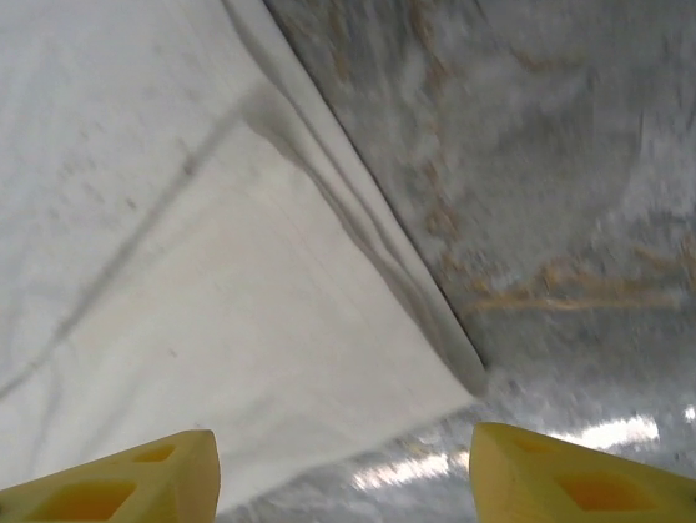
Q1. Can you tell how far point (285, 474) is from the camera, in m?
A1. about 0.21m

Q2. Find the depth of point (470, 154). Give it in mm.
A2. about 153mm

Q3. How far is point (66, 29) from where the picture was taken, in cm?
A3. about 20cm

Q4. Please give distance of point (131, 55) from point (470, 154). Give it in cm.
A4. about 14cm

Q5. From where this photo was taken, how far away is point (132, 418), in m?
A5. about 0.24m

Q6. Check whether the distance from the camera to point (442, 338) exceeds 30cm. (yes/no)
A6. no

